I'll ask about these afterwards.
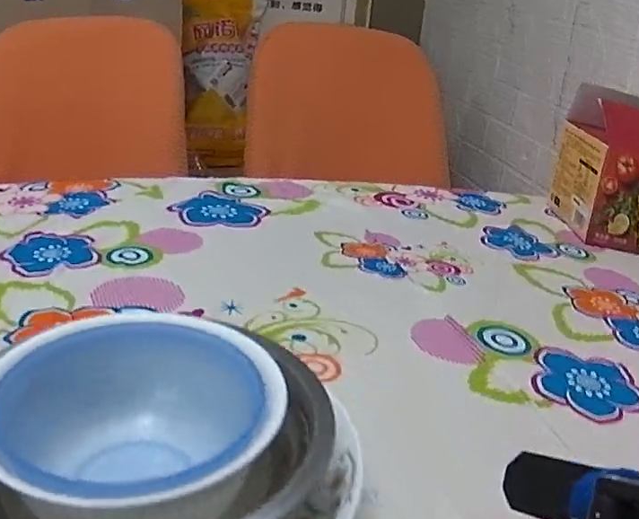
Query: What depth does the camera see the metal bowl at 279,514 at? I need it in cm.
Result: Roughly 19.4 centimeters.
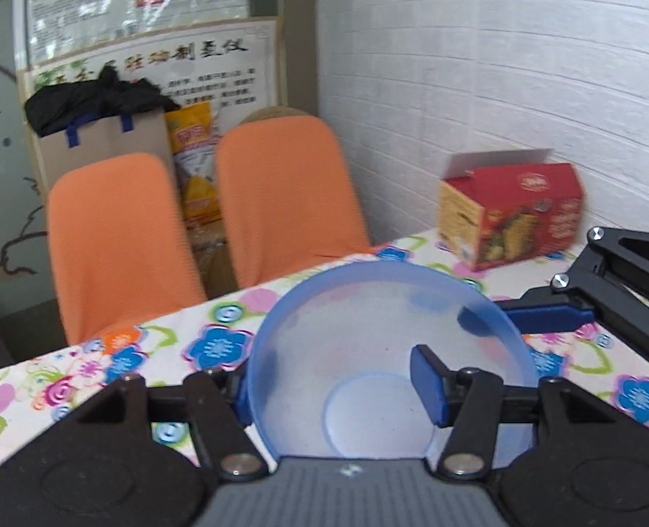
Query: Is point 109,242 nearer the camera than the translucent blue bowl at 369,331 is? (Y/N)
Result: N.
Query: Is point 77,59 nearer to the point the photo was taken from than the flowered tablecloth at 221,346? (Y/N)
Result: N.
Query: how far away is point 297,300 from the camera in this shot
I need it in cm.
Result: Roughly 13.7 centimeters.
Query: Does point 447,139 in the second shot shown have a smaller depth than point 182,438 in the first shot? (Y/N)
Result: N.
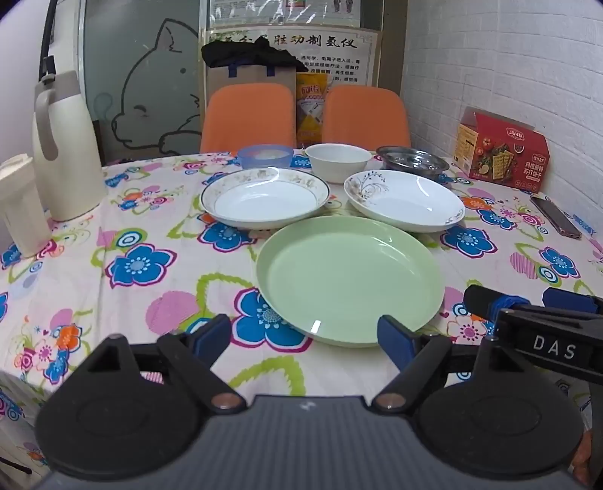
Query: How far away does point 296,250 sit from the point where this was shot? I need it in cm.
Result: Roughly 31.0 centimeters.
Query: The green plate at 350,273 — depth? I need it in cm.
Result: Roughly 28.6 centimeters.
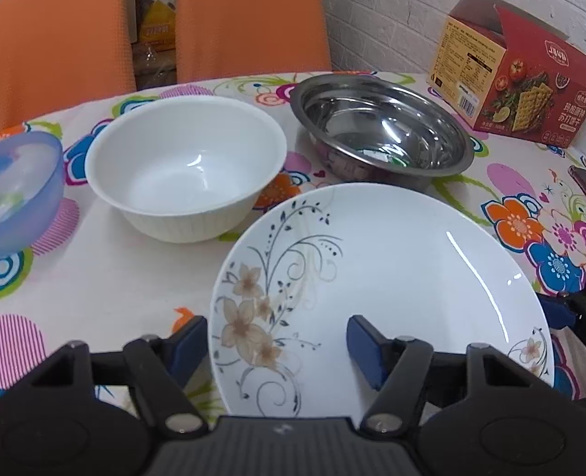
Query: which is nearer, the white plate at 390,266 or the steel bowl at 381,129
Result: The white plate.
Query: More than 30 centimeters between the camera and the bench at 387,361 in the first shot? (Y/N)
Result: Y.
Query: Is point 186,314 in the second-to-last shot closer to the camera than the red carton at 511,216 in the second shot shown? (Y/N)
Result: Y.
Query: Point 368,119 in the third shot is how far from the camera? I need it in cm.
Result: Roughly 102.4 centimeters.
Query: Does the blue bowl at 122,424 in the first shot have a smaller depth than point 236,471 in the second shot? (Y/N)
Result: N.
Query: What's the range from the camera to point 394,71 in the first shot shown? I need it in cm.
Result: Roughly 120.1 centimeters.
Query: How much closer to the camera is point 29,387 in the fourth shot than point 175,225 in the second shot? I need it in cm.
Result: 78.1 centimeters.
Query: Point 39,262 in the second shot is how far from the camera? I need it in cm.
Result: Roughly 119.4 centimeters.
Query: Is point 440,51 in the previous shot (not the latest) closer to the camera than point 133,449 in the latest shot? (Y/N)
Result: N.
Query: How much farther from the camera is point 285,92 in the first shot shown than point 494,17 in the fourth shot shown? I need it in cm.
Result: 80.9 centimeters.
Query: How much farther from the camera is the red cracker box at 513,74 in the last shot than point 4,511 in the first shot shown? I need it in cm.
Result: 10.8 centimeters.
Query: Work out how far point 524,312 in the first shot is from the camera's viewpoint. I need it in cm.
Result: Roughly 50.6 centimeters.
